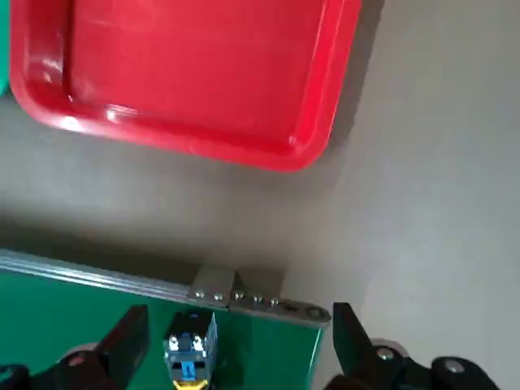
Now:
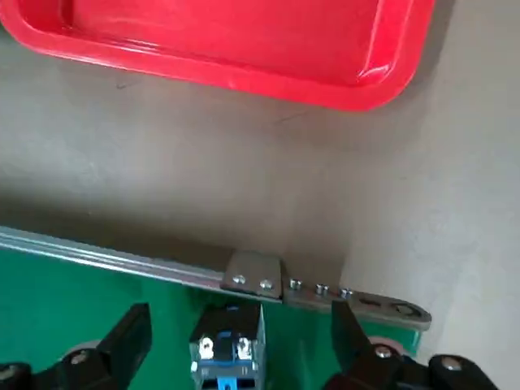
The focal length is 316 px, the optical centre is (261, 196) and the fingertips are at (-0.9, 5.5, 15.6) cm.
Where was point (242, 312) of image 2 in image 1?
[199, 318]
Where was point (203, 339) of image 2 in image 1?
[171, 337]
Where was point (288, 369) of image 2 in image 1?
[233, 355]
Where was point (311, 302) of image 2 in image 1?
[249, 310]
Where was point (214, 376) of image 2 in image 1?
[179, 361]
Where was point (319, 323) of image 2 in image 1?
[254, 325]
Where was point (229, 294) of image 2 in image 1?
[192, 305]
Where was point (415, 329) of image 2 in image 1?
[318, 328]
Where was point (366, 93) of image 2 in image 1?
[290, 160]
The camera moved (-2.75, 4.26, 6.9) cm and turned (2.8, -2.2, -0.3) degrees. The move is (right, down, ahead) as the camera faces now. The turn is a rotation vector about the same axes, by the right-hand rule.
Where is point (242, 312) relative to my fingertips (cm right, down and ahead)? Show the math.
In image 1: (199, 318)
Lens distortion: small
Without the rotation = (199, 318) rotated by (-2.8, 2.2, 0.3) degrees = (210, 335)
Parallax in x = 210 − 242 = -32 px
Pixels from centre = 210 − 261 = -51 px
Depth = (focal length × move right − pixels from centre × move ahead) ÷ parallax = (316 × (-2.75) − (-51) × 6.9) ÷ (-32) = (-869 − (-351.9)) ÷ (-32) = -517.1 ÷ (-32) = 16.2 cm
Right of the camera = (x − centre x) × depth ÷ focal length = (242 − 261) × 16.2 ÷ 316 = -1.0 cm
Down from the camera = (y − centre y) × depth ÷ focal length = (312 − 196) × 16.2 ÷ 316 = 5.9 cm
From the fingertips = (right, down, depth) − fingertips = (-1.0, 5.9, 16.2) − (-0.9, 5.5, 15.6) = (-0.1, 0.4, 0.6) cm
If I closed now, would that point be between the fingertips? maybe
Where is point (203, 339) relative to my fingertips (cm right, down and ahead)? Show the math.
In image 1: (171, 337)
Lens distortion: small
Without the rotation = (171, 337) rotated by (-2.8, 2.2, 0.3) degrees = (181, 354)
Parallax in x = 181 − 203 = -22 px
Pixels from centre = 181 − 261 = -80 px
Depth = (focal length × move right − pixels from centre × move ahead) ÷ parallax = (316 × (-2.75) − (-80) × 6.9) ÷ (-22) = (-869 − (-552)) ÷ (-22) = -317 ÷ (-22) = 14.4 cm
Right of the camera = (x − centre x) × depth ÷ focal length = (203 − 261) × 14.4 ÷ 316 = -2.6 cm
Down from the camera = (y − centre y) × depth ÷ focal length = (339 − 196) × 14.4 ÷ 316 = 6.5 cm
From the fingertips = (right, down, depth) − fingertips = (-2.6, 6.5, 14.4) − (-0.9, 5.5, 15.6) = (-1.7, 1.0, -1.2) cm
If I closed now, would that point be between the fingertips? yes
